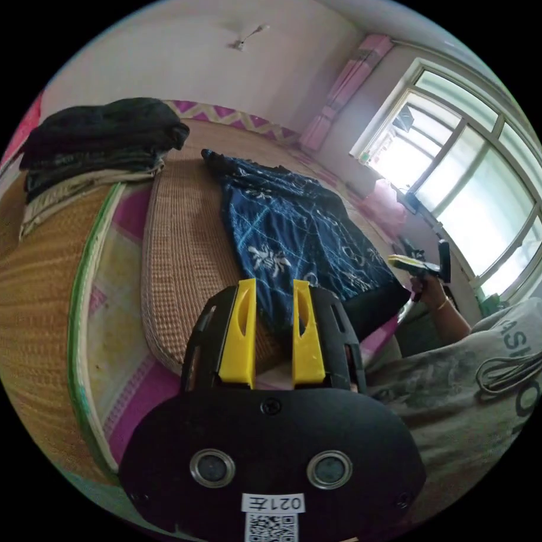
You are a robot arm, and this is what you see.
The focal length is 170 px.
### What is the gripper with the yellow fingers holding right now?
Nothing, it's empty.

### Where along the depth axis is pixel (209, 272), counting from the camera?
approx. 268 mm

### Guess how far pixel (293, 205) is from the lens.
approx. 529 mm

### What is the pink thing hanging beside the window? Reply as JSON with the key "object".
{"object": "curtain"}

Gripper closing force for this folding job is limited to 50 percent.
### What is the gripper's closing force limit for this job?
50 percent

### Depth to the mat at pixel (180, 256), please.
approx. 260 mm

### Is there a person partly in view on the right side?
Yes, there is.

